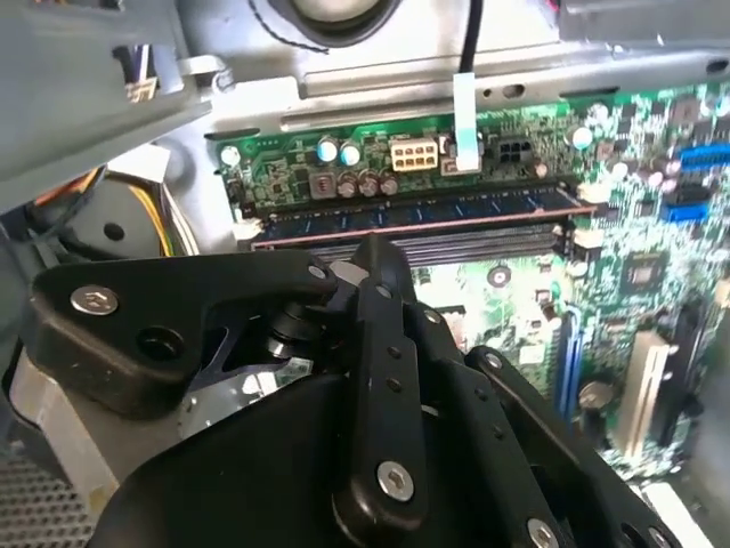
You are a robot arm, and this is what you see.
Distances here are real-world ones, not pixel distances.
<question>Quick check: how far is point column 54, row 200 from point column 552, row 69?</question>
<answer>20.6 centimeters</answer>
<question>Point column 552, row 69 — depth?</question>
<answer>19.2 centimeters</answer>
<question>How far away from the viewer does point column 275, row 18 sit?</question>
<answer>18.4 centimeters</answer>
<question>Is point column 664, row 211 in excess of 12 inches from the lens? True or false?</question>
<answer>False</answer>
